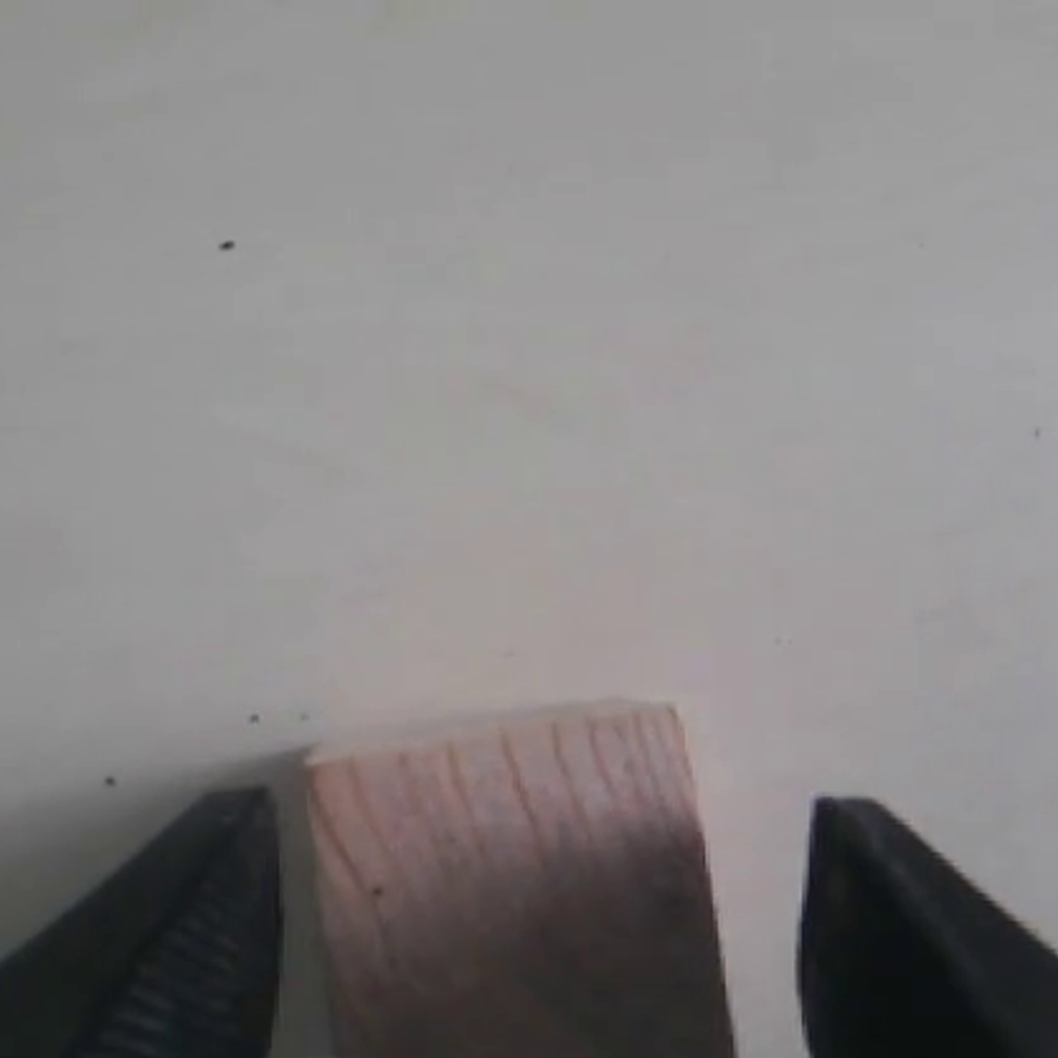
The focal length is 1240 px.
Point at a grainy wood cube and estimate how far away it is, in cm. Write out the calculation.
Position in the image: (516, 886)
Edges: (330, 961), (711, 898)
Span in the image = √((711 − 330)² + (961 − 898)²) = 386 px
Physical span ≈ 3.3 cm
Distance from the camera = focal length × physical span / span in the image = 1240 × 3.3 / 386 = 10.6 cm
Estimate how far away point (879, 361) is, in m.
0.18
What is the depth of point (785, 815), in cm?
16.9
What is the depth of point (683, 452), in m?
0.17
